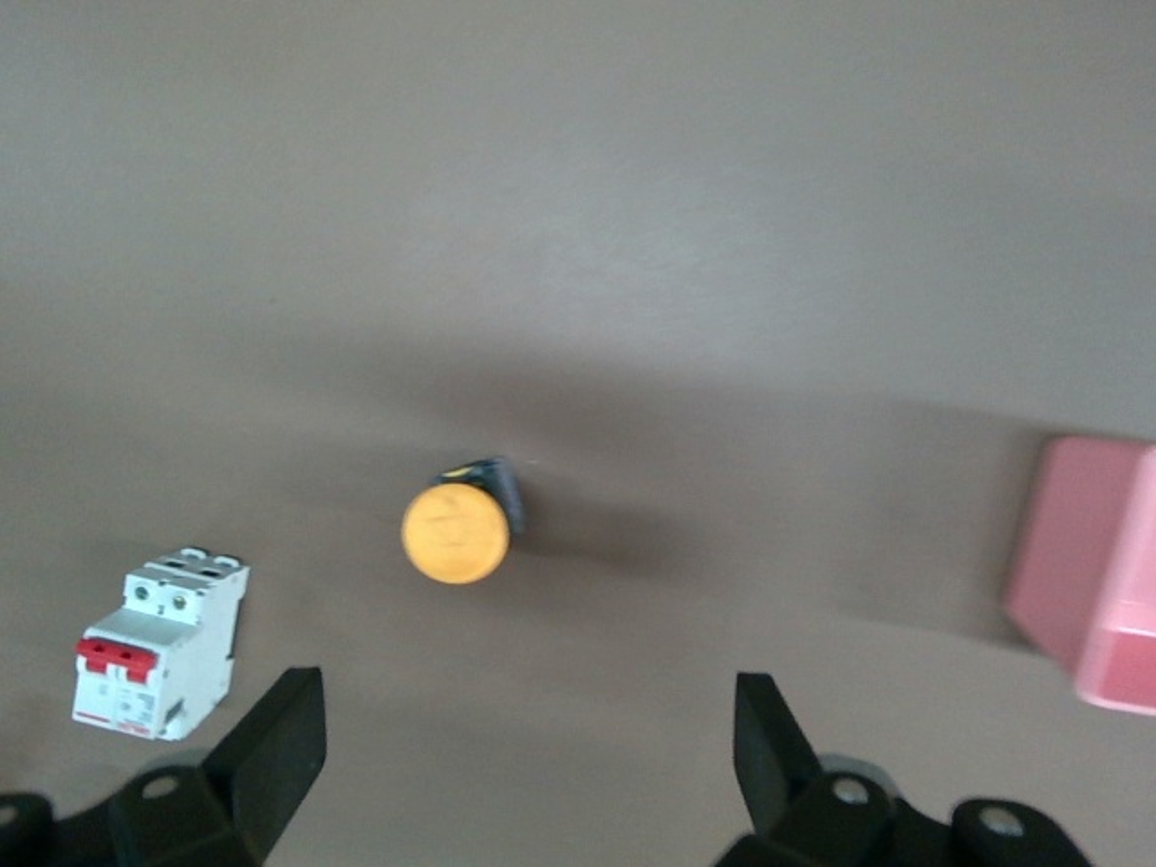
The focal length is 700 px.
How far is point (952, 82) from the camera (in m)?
0.311
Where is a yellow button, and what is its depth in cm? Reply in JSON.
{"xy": [454, 531], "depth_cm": 26.5}
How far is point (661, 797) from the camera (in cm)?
36.5
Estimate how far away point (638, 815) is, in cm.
36.6
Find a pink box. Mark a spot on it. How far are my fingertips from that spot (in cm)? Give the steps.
Where the fingertips would meet: pixel (536, 690), depth ≈ 16.4 cm
Pink box: pixel (1093, 578), depth ≈ 29.2 cm
Forward = object depth − fingertip depth = 29.2 − 16.4 = 12.8 cm
Right of the fingertips ≈ 22.6 cm
Down from the fingertips ≈ 0.0 cm
Distance = √(forward² + right² + down²) = √(12.8² + 22.6² + 0.0²) = 26.0 cm
